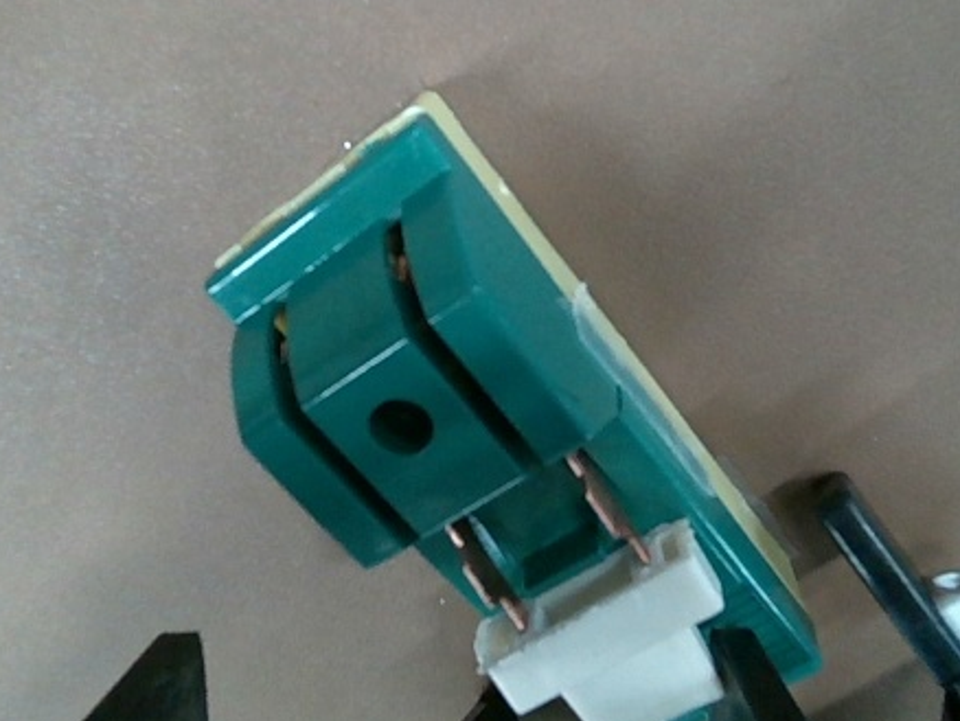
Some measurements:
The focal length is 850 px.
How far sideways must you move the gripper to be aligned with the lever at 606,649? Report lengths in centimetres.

Close to 2.5 centimetres right.

